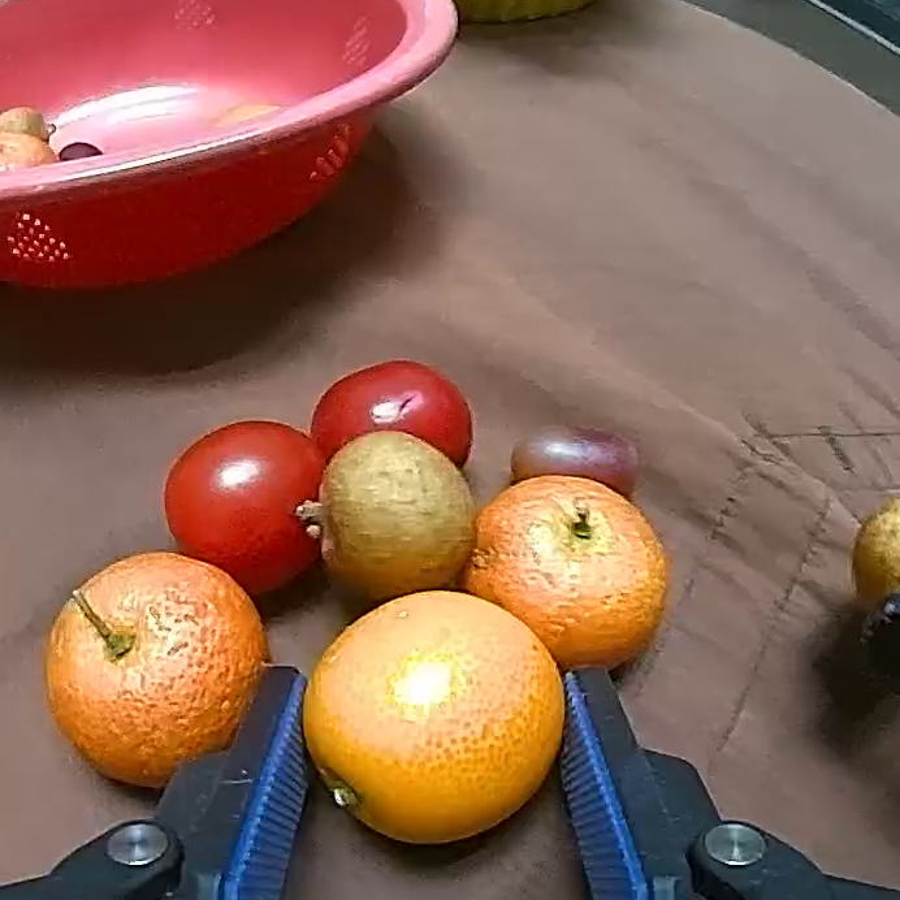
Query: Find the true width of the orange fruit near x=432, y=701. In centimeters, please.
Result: 3.6 centimeters
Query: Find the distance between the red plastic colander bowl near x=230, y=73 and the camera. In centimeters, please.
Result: 27.1 centimeters
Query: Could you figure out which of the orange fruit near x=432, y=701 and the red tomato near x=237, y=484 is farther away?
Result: The red tomato
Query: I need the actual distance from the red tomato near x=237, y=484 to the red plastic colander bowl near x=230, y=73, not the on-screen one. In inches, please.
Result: 8.4 inches
